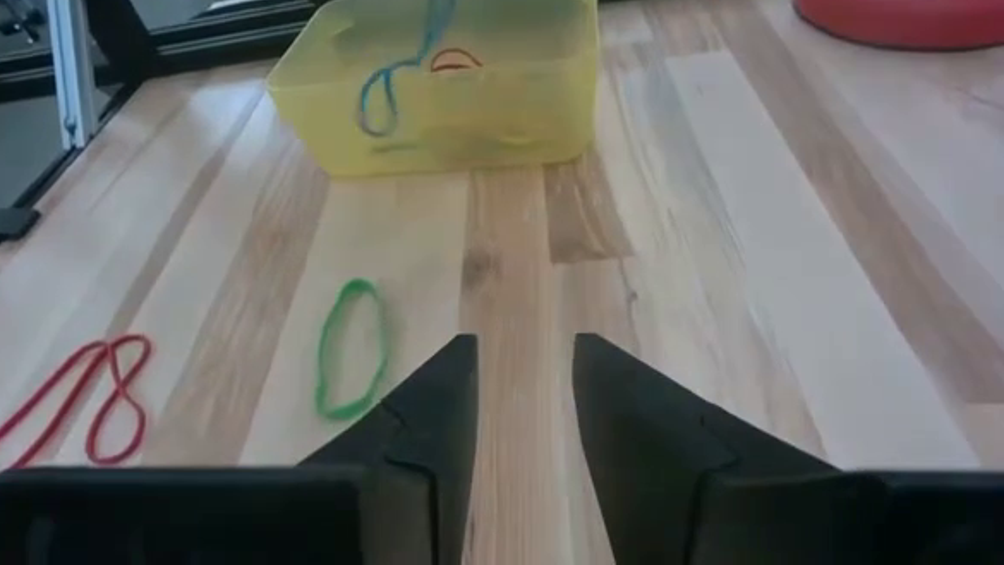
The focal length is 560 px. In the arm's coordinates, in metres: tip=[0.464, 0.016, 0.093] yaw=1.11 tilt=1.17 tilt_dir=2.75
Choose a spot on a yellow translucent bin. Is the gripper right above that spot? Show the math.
Yellow translucent bin: at (500, 112)
Going straight down, the gripper lands at: (555, 547)
Error right in the image ~ -0.008 m
Error up in the image ~ 0.209 m
Image right, in the arm's axes = (cos(yaw), sin(yaw)) = (cos(1.11), sin(1.11)) = (0.445, 0.896)
Image up, in the arm's axes = (-sin(yaw), cos(yaw)) = (-0.896, 0.445)
Move = error right * image right + error up * image up = -0.008 * (0.445, 0.896) + 0.209 * (-0.896, 0.445) = (-0.191, 0.086) m
Target = tip + move = (0.464, 0.016) + (-0.191, 0.086) = (0.273, 0.102) m
Length of the move = sqrt((-0.191)**2 + 0.086**2) = 0.209 m
Lined up (within 0.02 m)? 0.209 >= 0.02, so no
